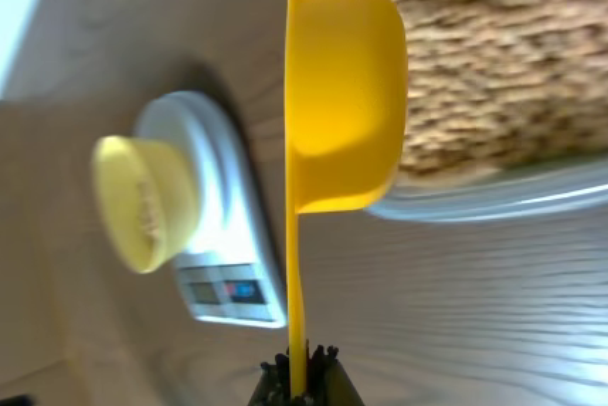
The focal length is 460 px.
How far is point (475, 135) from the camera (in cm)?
19.9
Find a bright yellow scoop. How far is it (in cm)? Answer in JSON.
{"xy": [346, 63], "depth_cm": 10.9}
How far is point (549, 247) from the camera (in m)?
0.227
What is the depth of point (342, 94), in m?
0.109
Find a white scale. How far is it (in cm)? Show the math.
Location: (227, 271)
Edges: (176, 93), (242, 324)
Span in pixels = sqrt((242 - 176)**2 + (324 - 93)**2) = 240 px
Actual span ~ 21.5 cm
Distance = focal length * actual span / span in pixels = 460 * 21.5 / 240 = 41.2 cm
